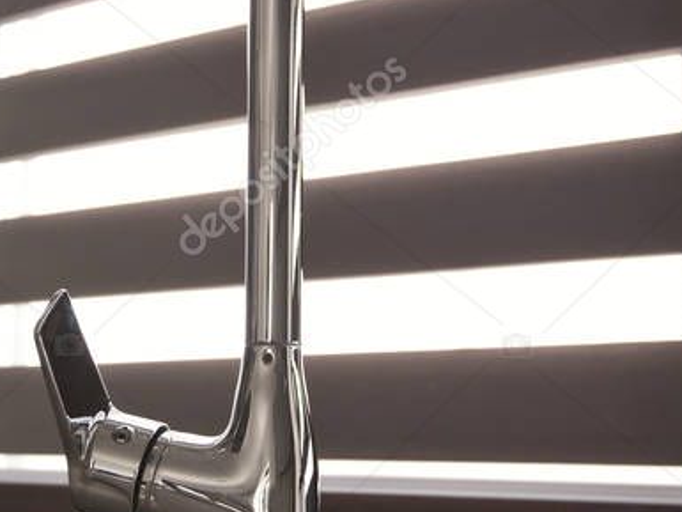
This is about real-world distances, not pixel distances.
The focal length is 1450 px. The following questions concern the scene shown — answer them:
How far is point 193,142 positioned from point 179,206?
0.21ft

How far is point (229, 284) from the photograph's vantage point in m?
1.29

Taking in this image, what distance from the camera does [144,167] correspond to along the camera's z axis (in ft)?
4.53

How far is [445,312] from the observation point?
116 centimetres

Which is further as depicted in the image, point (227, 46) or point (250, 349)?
point (227, 46)

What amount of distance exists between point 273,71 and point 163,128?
23.1 inches

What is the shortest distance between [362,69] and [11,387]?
51 cm

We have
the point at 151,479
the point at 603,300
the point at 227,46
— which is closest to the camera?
the point at 151,479

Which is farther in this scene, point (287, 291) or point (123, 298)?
point (123, 298)

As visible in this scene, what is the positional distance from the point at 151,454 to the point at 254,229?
130 millimetres

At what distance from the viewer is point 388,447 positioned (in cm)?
116

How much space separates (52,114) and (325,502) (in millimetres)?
518

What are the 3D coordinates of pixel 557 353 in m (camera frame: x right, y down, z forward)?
(0.16, 0.07, 1.10)

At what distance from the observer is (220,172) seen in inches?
52.0

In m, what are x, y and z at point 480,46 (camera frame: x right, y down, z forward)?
(0.11, -0.17, 1.17)

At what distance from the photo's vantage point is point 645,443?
3.43 ft

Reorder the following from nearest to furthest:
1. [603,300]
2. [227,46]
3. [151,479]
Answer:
[151,479] → [603,300] → [227,46]

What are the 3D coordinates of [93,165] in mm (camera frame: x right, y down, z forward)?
(-245, -89, 1423)

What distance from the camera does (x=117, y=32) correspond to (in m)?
1.42

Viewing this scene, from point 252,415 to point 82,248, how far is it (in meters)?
0.68

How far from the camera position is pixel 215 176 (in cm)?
132

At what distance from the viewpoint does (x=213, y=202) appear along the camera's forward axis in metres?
1.31

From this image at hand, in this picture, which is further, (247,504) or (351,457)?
(351,457)
